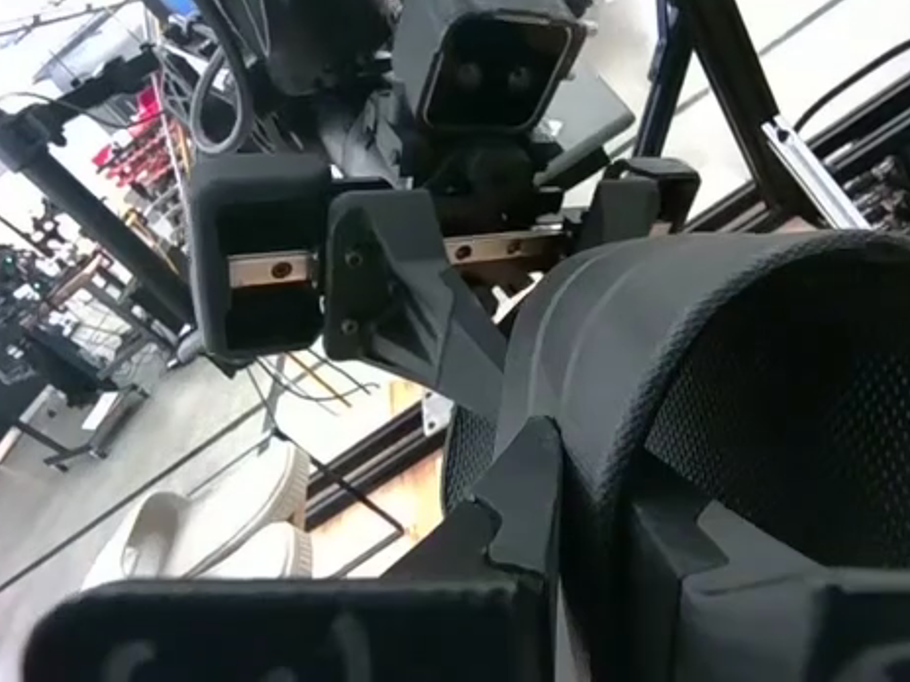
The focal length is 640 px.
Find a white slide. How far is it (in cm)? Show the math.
Position in the image: (179, 534)
Edge pixels: (91, 568), (308, 477)
Size in the image = sqrt((308 - 91)^2 + (568 - 477)^2) = 235 px
Actual size: about 19.0 cm
Depth = focal length * actual size / size in the image = 640 * 19.0 / 235 = 51.7 cm
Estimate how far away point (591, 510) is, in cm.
8.4
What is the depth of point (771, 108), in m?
0.565
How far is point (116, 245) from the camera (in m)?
0.966
